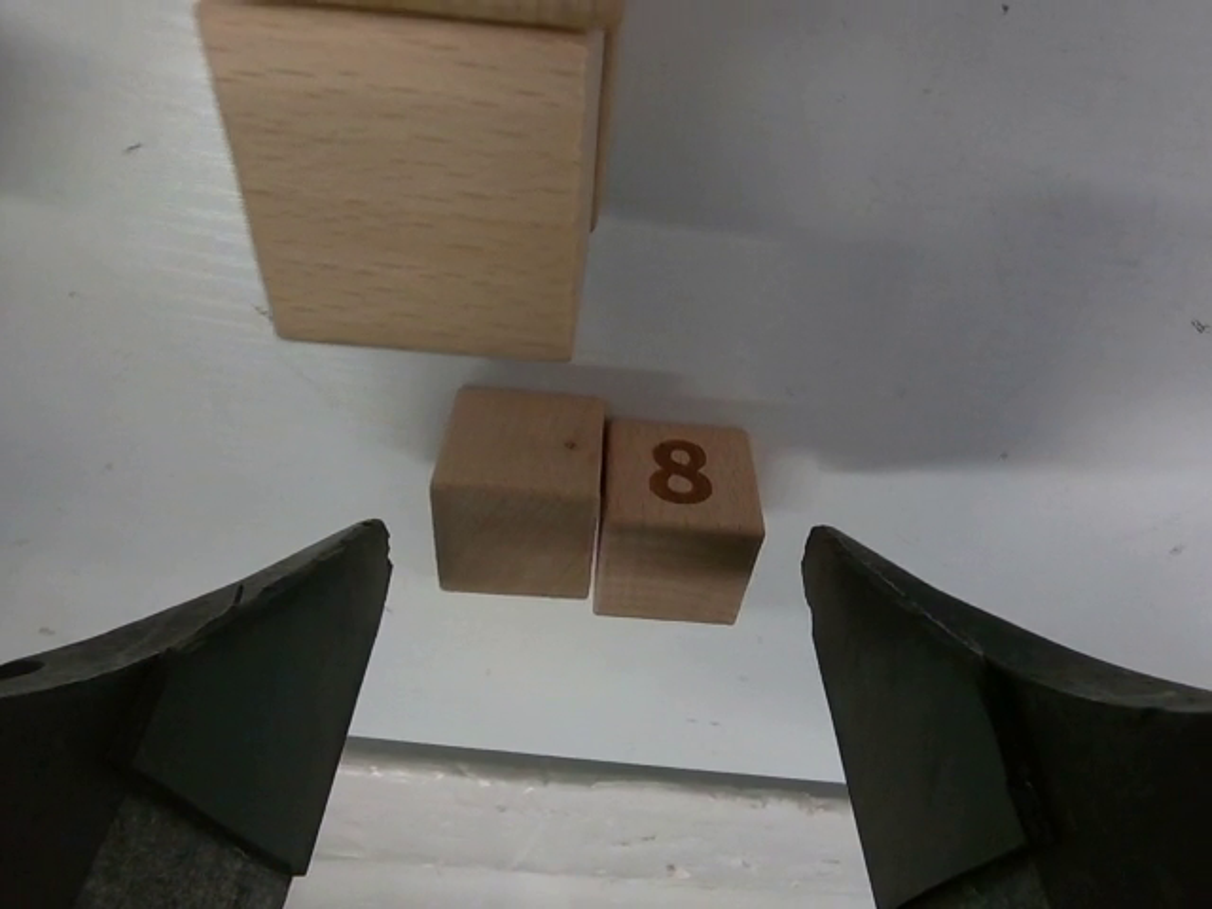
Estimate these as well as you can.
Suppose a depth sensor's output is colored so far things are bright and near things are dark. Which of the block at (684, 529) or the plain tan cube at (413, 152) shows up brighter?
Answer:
the block
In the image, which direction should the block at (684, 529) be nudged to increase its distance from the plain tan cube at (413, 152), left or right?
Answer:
right
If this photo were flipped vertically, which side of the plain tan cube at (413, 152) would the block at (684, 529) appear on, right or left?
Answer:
right
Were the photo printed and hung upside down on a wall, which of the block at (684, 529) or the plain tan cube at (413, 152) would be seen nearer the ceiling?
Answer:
the block
